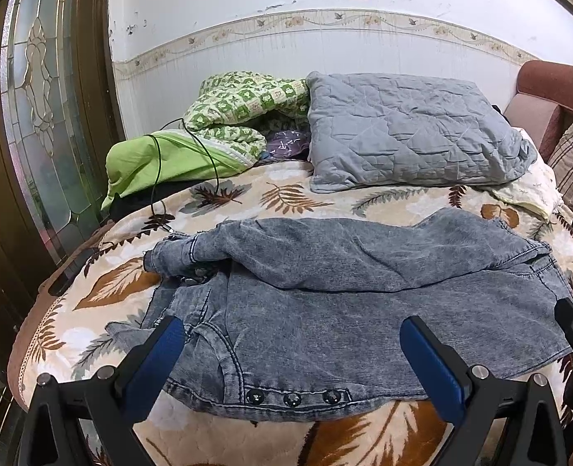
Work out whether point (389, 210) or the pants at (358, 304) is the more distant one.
point (389, 210)
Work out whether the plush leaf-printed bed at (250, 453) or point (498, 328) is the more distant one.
point (498, 328)
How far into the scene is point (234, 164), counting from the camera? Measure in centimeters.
61.6 cm
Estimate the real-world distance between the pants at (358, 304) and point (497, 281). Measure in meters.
0.211 m
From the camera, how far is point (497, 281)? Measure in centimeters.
25.6 cm
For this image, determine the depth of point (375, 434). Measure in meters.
0.151 m
